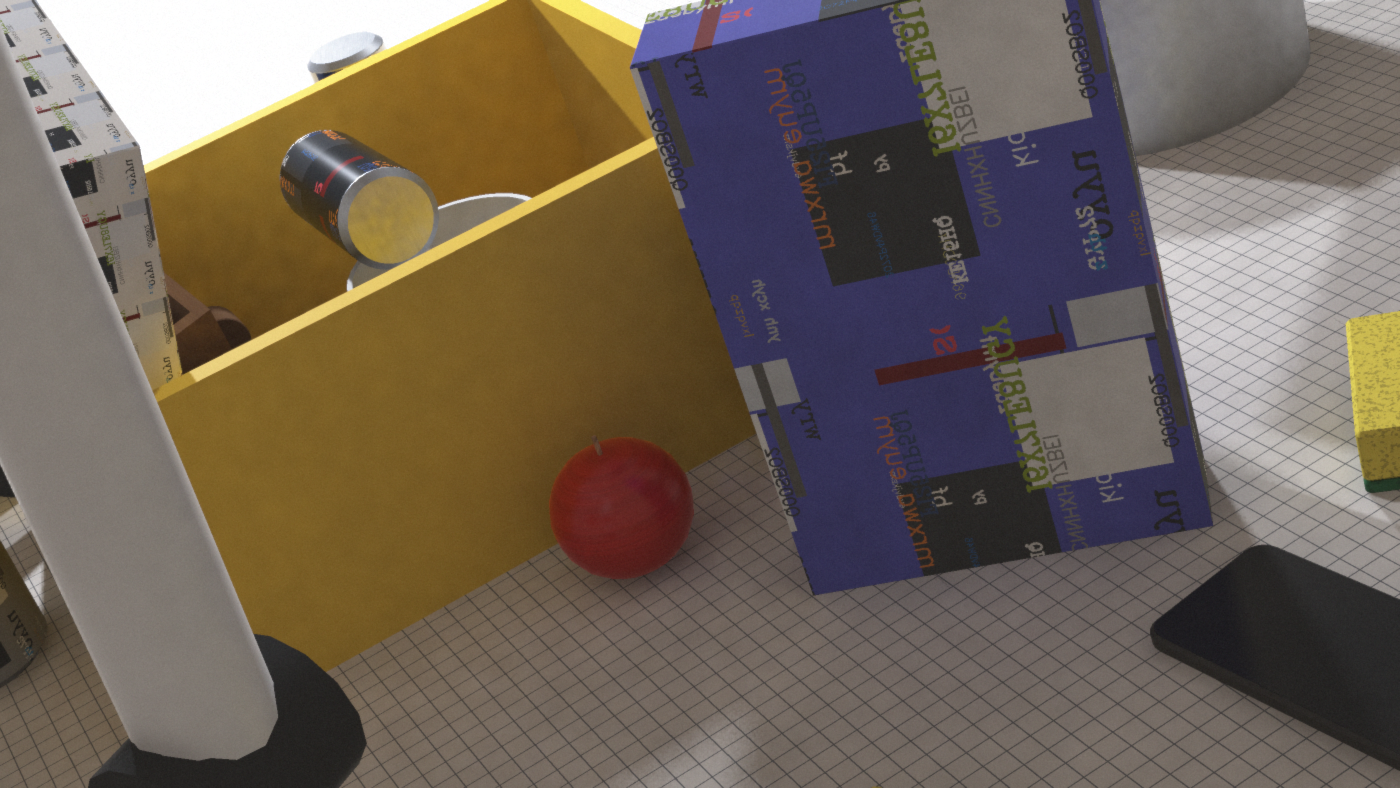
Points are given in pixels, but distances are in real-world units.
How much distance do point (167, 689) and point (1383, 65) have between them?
857 millimetres

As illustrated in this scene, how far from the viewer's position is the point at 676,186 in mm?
919

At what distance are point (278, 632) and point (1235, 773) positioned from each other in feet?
1.531

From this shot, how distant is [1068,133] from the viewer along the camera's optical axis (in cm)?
88.6

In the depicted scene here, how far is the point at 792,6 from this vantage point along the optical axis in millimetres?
892

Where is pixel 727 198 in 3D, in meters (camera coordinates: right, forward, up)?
(0.011, 0.919, 0.081)

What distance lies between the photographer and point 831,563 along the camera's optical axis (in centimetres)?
101.5

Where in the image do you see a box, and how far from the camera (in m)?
(929, 275), 0.928 m

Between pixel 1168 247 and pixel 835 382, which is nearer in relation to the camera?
pixel 835 382

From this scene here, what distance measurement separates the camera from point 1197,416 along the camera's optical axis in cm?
105.5

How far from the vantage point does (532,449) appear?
1104mm

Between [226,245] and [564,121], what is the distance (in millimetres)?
220

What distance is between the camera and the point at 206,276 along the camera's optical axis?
4.267 ft

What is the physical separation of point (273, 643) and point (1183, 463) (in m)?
0.409

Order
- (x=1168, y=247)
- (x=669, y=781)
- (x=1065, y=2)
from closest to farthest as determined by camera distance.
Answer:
1. (x=1065, y=2)
2. (x=669, y=781)
3. (x=1168, y=247)

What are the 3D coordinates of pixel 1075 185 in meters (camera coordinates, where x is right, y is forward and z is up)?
(0.151, 0.898, 0.084)

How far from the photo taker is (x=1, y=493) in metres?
1.360

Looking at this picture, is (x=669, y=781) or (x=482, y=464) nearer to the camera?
(x=669, y=781)
